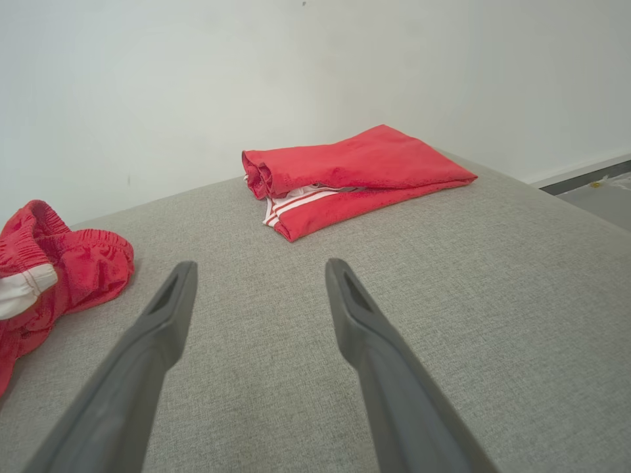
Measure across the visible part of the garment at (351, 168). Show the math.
Real size: about 20.4 cm
Opposite edges: (259, 199), (426, 144)
Size in pixels = sqrt((426 - 259)^2 + (199 - 144)^2) = 176 px
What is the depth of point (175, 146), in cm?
60.6
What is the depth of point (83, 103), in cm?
53.8
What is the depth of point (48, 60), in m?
0.498
